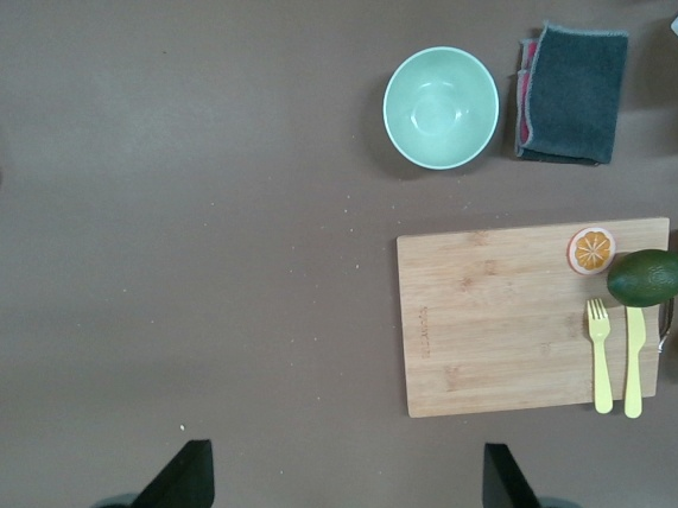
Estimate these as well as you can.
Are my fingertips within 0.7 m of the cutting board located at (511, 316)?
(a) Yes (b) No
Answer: (a) Yes
